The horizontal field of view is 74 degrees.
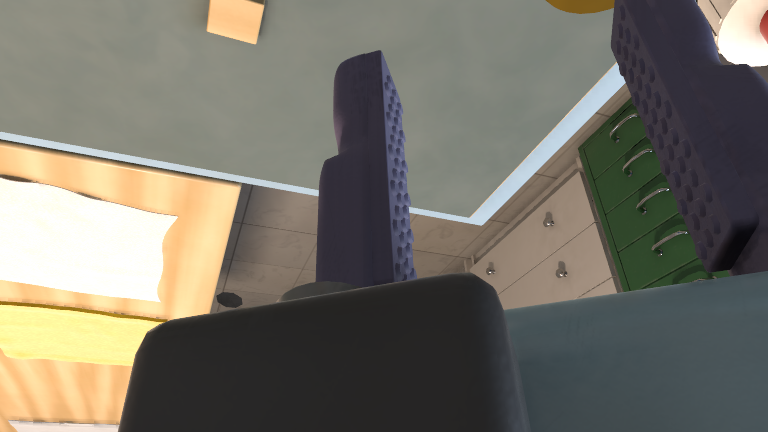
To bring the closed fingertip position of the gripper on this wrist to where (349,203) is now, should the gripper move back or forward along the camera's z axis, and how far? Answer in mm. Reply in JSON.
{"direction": "back", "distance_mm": 27}

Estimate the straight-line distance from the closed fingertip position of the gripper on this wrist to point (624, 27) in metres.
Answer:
0.047

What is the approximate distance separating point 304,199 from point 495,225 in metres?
0.817

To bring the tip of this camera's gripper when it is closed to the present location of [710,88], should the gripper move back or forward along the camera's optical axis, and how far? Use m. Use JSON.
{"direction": "back", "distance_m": 0.036}

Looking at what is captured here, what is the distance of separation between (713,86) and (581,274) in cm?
170.1

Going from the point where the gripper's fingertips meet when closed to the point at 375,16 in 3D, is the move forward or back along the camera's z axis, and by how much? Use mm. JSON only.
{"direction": "forward", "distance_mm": 158}

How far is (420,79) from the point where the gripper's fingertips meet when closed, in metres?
0.204

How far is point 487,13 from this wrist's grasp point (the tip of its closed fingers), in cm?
18.5

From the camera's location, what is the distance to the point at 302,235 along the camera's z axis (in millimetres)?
2182

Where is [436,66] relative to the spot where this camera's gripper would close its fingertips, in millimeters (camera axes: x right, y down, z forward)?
(29, -57, 188)

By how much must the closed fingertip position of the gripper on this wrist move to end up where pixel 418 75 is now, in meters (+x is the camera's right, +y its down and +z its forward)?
(0.019, -0.053, 0.193)

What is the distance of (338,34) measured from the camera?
28.1cm

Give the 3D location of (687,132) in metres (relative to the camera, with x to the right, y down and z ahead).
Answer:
(0.046, -0.013, 0.078)

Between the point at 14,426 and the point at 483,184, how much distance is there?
119.2 cm

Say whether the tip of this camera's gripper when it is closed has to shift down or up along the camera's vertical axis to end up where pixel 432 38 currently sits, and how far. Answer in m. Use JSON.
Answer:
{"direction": "up", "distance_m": 0.068}

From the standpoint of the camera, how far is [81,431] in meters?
1.149

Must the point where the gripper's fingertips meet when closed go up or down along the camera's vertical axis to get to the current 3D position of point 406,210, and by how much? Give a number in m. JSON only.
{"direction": "down", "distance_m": 0.031}

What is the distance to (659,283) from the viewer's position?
1.360 metres

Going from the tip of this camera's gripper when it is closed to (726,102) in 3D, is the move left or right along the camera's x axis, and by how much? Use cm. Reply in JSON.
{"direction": "right", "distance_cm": 4.9}

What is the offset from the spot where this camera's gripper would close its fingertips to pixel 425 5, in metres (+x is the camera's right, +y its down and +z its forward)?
(0.019, -0.079, 0.154)
